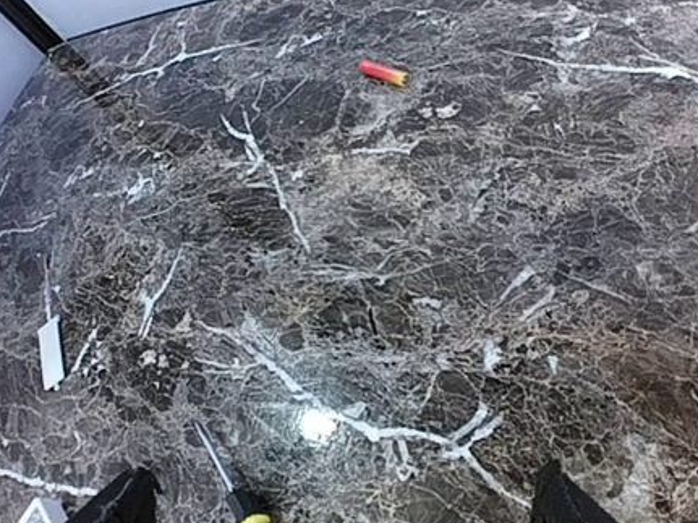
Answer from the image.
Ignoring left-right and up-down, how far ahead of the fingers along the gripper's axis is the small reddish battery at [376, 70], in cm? 33.3
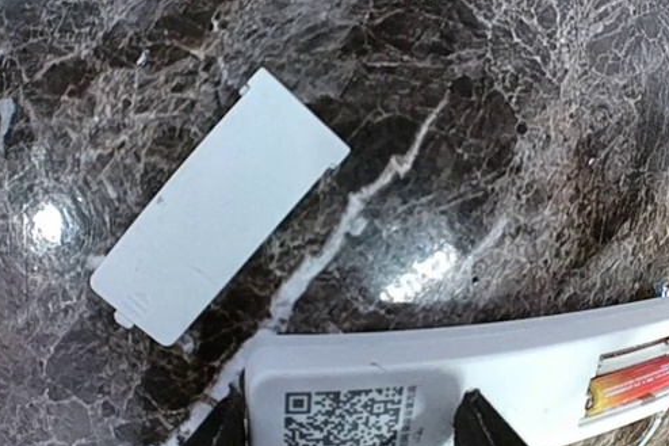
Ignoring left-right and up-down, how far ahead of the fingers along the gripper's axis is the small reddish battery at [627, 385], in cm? 1.2
